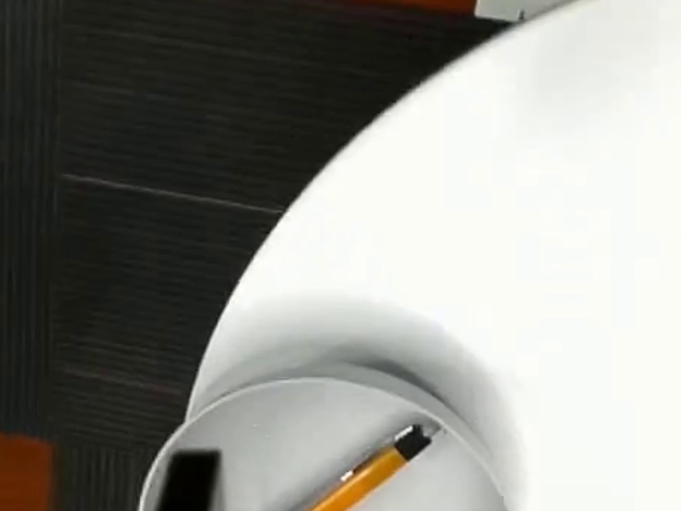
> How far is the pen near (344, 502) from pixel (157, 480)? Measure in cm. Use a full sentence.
The direct distance between the pen near (344, 502) and pixel (157, 480) works out to 9 cm.
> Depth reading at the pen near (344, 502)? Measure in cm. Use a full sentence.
The scene depth at the pen near (344, 502) is 51 cm.
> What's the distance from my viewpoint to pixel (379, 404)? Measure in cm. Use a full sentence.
From where the picture was taken, pixel (379, 404) is about 51 cm away.
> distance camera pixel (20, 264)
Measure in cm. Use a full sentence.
In this image, the depth of pixel (20, 264) is roughly 134 cm.
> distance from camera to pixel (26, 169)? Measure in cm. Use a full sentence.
The camera sees pixel (26, 169) at a depth of 130 cm.
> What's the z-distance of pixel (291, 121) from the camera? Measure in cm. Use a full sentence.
From where the picture was taken, pixel (291, 121) is about 125 cm away.
